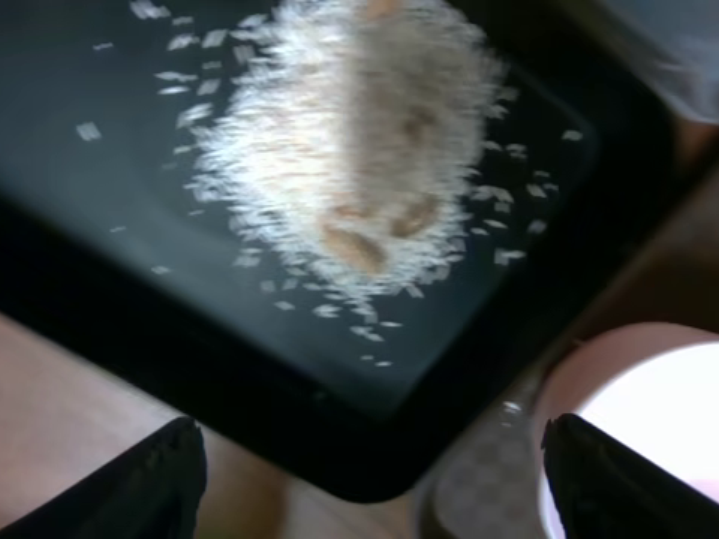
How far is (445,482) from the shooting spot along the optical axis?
0.789 ft

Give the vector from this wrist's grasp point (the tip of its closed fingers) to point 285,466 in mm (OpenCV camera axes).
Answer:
(-30, 43, 94)

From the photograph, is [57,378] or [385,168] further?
[57,378]

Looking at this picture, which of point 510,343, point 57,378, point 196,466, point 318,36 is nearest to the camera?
point 196,466

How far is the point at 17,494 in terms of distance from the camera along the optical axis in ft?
0.800

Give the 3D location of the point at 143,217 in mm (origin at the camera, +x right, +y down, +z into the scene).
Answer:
(-88, -21, 200)

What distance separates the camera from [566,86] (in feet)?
0.601

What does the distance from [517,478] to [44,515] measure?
0.226 m

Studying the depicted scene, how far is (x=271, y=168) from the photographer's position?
7.53 inches

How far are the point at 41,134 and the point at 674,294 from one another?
27.1cm

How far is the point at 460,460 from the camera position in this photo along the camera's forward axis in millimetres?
236

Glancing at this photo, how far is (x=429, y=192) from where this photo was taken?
193 millimetres

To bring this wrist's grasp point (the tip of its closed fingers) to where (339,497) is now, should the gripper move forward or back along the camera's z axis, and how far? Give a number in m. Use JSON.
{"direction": "forward", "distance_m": 0.097}

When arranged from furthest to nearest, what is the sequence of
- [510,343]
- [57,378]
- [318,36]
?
[57,378], [510,343], [318,36]

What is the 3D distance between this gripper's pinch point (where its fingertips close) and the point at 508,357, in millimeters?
116

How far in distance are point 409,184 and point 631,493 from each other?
0.144 m

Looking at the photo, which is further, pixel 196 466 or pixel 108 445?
pixel 108 445

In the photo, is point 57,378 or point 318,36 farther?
point 57,378

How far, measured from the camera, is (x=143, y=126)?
18.9cm

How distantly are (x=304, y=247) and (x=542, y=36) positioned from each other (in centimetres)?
12.2

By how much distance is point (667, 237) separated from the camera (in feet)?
0.664

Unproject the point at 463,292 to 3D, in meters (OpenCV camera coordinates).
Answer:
(0.045, 0.010, 0.210)

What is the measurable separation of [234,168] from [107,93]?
0.054 m

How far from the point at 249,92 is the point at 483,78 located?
89 mm

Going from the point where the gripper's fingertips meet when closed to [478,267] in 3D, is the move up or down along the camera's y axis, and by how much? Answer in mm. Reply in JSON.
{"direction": "up", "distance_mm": 35}

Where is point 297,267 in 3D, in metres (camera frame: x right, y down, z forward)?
(-0.026, -0.001, 0.206)

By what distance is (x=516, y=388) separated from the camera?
0.225 m
